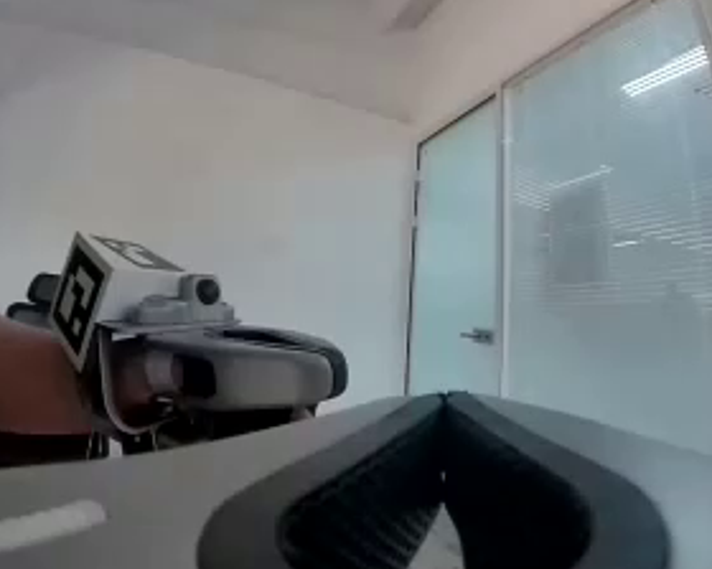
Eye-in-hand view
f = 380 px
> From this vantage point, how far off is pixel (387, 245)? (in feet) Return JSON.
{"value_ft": 8.0}
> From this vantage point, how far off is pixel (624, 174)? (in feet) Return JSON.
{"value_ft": 3.5}
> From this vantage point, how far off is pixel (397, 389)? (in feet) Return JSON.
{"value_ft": 7.8}
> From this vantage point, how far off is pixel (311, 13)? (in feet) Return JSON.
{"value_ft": 7.8}
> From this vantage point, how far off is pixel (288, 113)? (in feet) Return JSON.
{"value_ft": 7.5}
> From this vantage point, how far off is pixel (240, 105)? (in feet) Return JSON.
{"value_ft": 7.3}
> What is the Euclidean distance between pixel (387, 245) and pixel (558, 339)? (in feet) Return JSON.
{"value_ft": 4.3}
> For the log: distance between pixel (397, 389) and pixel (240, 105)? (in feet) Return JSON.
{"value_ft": 6.5}
